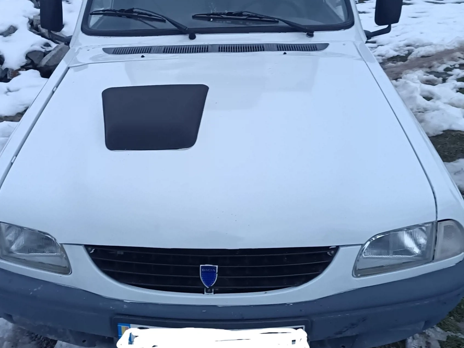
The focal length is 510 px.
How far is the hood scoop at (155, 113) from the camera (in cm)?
180.6
